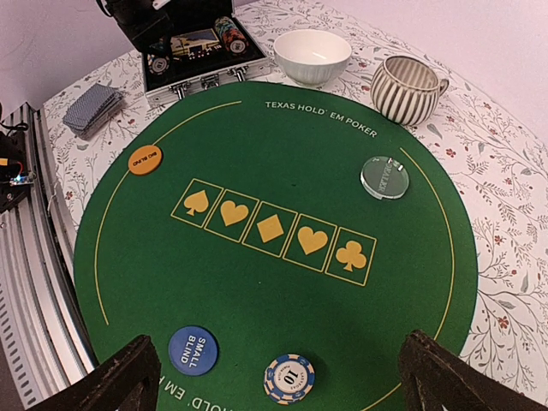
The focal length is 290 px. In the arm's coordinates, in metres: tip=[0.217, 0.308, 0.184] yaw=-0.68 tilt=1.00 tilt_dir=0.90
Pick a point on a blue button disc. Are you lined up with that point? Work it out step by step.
Blue button disc: pixel (193, 346)
Where the gripper would land if lowered straight down: (281, 361)
Gap right in the image ≈ -0.081 m
Gap up in the image ≈ 0.011 m
Image right, in the arm's axes = (cos(yaw), sin(yaw)) = (cos(-0.68), sin(-0.68)) = (0.778, -0.629)
Image up, in the arm's axes = (-sin(yaw), cos(yaw)) = (0.629, 0.778)
Move = gap right · image right + gap up · image up = -0.081 · (0.778, -0.629) + 0.011 · (0.629, 0.778) = (-0.056, 0.060) m
Goal = tip + move = (0.217, 0.308) + (-0.056, 0.060) = (0.161, 0.368) m
Distance to move = √((-0.056)² + 0.060²) = 0.082 m
Lined up (within 0.02 m)? 0.082 ≥ 0.02, so no
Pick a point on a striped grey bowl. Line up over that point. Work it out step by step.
Striped grey bowl: pixel (408, 89)
Where the gripper would land if lowered straight down: (281, 361)
Gap right in the image ≈ 0.171 m
Gap up in the image ≈ 0.290 m
Image right, in the arm's axes = (cos(yaw), sin(yaw)) = (cos(-0.68), sin(-0.68)) = (0.778, -0.629)
Image up, in the arm's axes = (-sin(yaw), cos(yaw)) = (0.629, 0.778)
Move = gap right · image right + gap up · image up = 0.171 · (0.778, -0.629) + 0.290 · (0.629, 0.778) = (0.315, 0.118) m
Goal = tip + move = (0.217, 0.308) + (0.315, 0.118) = (0.532, 0.426) m
Distance to move = √(0.315² + 0.118²) = 0.336 m
Lined up before moving (within 0.02 m)? 0.336 ≥ 0.02, so no
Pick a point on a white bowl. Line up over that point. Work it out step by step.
White bowl: pixel (312, 57)
Where the gripper would land if lowered straight down: (281, 361)
Gap right in the image ≈ 0.063 m
Gap up in the image ≈ 0.424 m
Image right, in the arm's axes = (cos(yaw), sin(yaw)) = (cos(-0.68), sin(-0.68)) = (0.778, -0.629)
Image up, in the arm's axes = (-sin(yaw), cos(yaw)) = (0.629, 0.778)
Move = gap right · image right + gap up · image up = 0.063 · (0.778, -0.629) + 0.424 · (0.629, 0.778) = (0.316, 0.290) m
Goal = tip + move = (0.217, 0.308) + (0.316, 0.290) = (0.533, 0.598) m
Distance to move = √(0.316² + 0.290²) = 0.429 m
Lined up before moving (within 0.02 m)? 0.429 ≥ 0.02, so no
